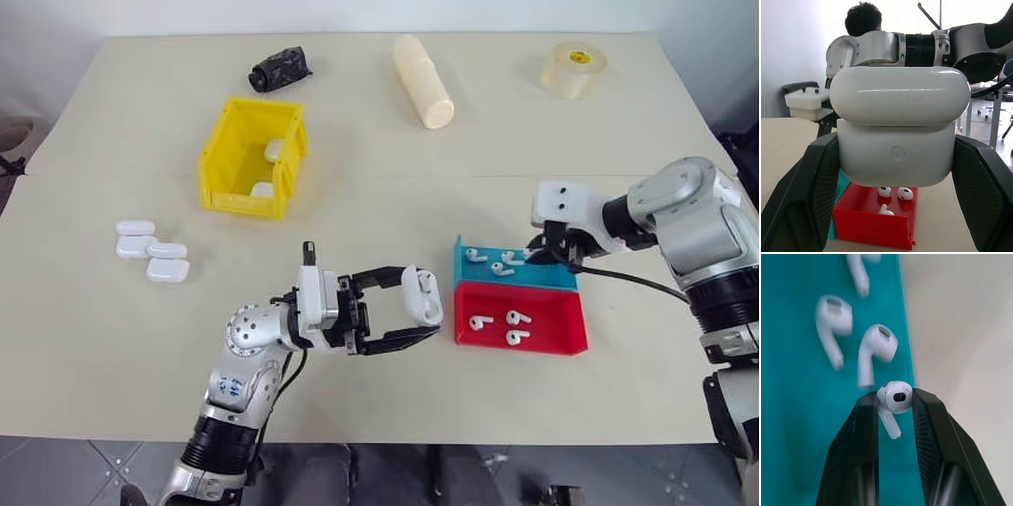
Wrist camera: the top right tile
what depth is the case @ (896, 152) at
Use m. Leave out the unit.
0.084
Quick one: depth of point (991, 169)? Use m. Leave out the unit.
0.066
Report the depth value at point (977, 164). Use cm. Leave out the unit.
7.1
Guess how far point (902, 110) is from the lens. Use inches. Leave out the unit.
3.0
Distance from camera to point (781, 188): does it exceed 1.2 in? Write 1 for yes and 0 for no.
1
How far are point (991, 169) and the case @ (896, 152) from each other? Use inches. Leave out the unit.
1.4
